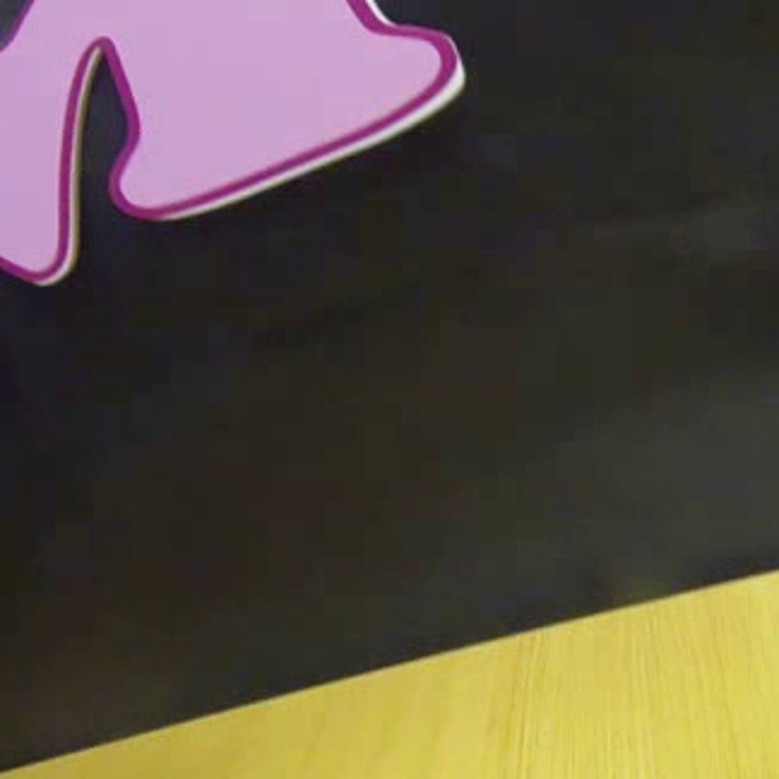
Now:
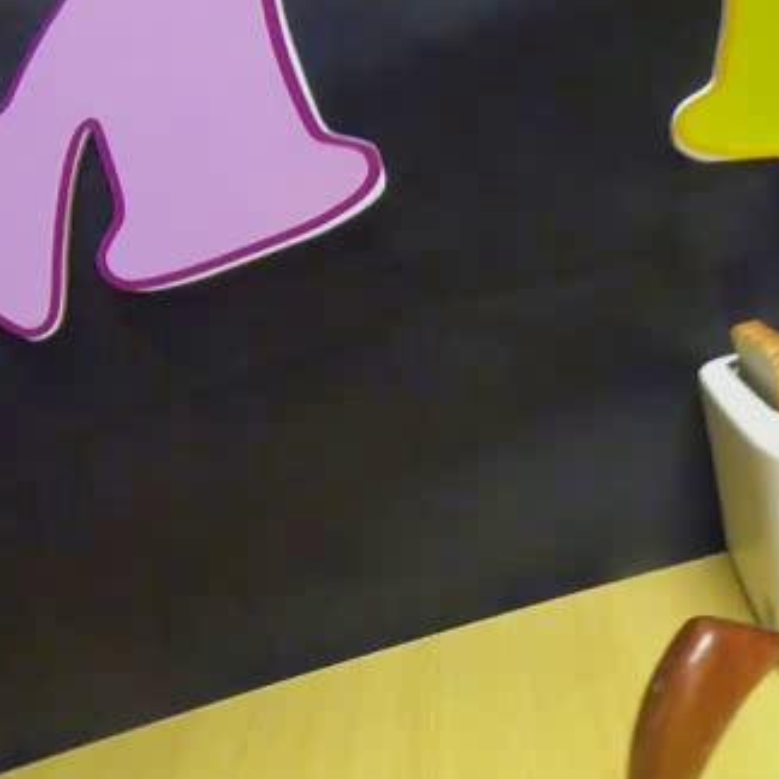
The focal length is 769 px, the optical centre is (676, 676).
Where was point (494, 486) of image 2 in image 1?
[614, 459]
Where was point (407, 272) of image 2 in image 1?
[496, 194]
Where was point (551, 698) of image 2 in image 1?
[671, 718]
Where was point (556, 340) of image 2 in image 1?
[692, 278]
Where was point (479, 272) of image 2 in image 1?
[592, 192]
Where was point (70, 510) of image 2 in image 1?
[109, 481]
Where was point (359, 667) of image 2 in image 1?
[451, 666]
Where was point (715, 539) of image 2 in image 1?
out of view
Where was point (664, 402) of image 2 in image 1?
out of view
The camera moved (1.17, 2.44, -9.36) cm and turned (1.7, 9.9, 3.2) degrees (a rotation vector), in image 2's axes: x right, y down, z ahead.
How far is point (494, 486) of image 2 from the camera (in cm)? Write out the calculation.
In image 1: (614, 459)
Lens distortion: too large to triangulate
Estimated depth ≈ 48.6 cm
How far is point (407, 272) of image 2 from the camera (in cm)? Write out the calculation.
In image 1: (496, 194)
Lens distortion: too large to triangulate
Estimated depth ≈ 34.8 cm
